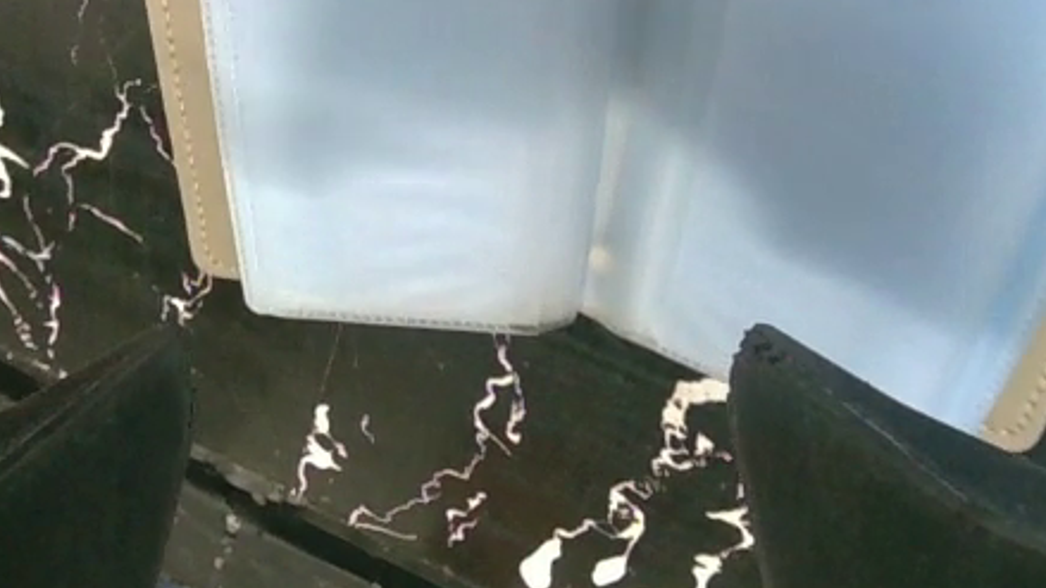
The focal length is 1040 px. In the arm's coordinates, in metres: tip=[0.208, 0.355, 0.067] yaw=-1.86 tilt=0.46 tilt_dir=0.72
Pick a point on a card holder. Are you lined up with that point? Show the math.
Card holder: pixel (675, 72)
Going straight down, the gripper lands at: (535, 214)
Gap right in the picture ≈ 0.020 m
Gap up in the picture ≈ 0.029 m
Picture right, in the arm's axes = (cos(yaw), sin(yaw)) = (cos(-1.86), sin(-1.86)) = (-0.285, -0.958)
Picture up, in the arm's axes = (-sin(yaw), cos(yaw)) = (0.958, -0.285)
Move = gap right × picture right + gap up × picture up = 0.020 × (-0.285, -0.958) + 0.029 × (0.958, -0.285) = (0.022, -0.027) m
Goal = tip + move = (0.208, 0.355) + (0.022, -0.027) = (0.230, 0.328) m
Distance to move = √(0.022² + (-0.027)²) = 0.035 m
Lined up (within 0.02 m)? 0.035 ≥ 0.02, so no
